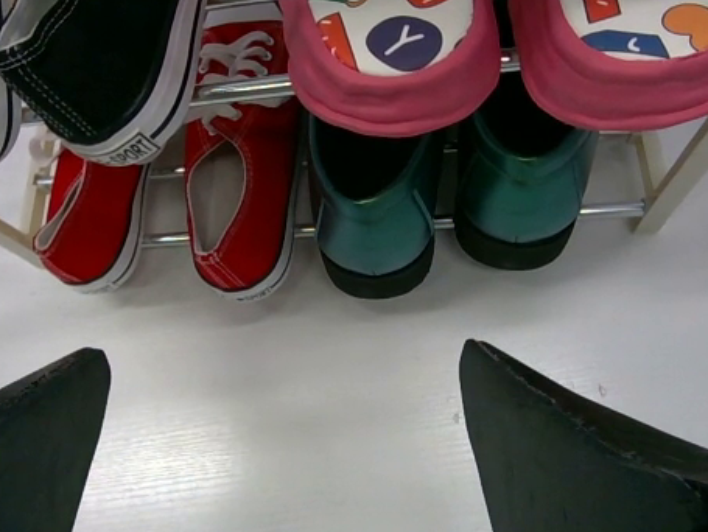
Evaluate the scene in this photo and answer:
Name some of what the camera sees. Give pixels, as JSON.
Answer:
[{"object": "table", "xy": [269, 299]}]

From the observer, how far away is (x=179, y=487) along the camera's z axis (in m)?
0.402

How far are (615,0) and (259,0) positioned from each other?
16.2cm

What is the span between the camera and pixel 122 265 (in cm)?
40.9

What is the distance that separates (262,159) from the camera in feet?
1.249

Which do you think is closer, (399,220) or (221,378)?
(399,220)

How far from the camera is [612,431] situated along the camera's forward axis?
9.2cm

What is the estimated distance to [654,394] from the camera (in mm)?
388

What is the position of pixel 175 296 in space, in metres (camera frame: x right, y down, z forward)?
(-0.134, 0.023, 0.452)

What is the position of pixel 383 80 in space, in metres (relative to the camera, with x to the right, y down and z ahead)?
(0.010, -0.066, 0.220)

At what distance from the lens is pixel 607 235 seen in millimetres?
427

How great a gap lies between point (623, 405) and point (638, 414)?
0.39 inches

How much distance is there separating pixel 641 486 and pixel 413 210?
0.847 feet

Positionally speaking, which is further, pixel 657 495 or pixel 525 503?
pixel 525 503

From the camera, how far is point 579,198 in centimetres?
34.3

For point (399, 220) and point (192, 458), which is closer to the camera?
point (399, 220)

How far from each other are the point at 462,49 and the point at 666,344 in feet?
0.878

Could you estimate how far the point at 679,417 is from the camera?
15.03 inches
